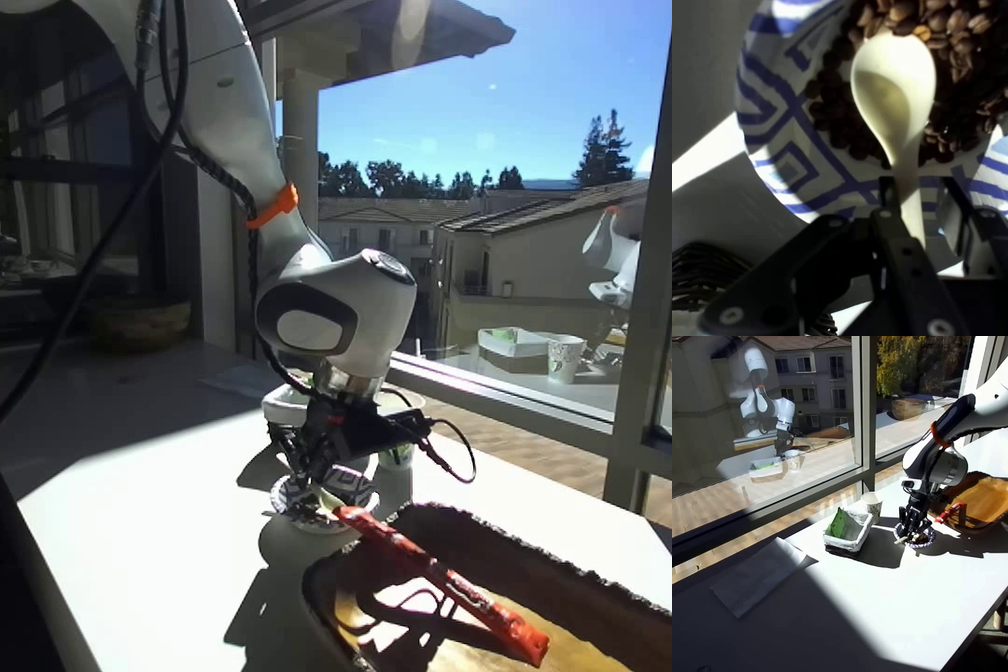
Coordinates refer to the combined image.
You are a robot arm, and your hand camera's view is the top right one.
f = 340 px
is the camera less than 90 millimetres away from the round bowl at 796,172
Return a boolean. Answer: false
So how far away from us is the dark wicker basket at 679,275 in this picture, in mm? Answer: The camera is 215 millimetres from the dark wicker basket at 679,275.
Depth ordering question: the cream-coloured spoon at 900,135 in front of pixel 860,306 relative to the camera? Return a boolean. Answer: true
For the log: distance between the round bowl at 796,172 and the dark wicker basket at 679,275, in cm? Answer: My estimate is 11.8 centimetres.
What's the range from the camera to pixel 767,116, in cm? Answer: Depth: 13.3 centimetres.
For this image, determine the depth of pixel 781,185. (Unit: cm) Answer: It's about 15.0 centimetres away.
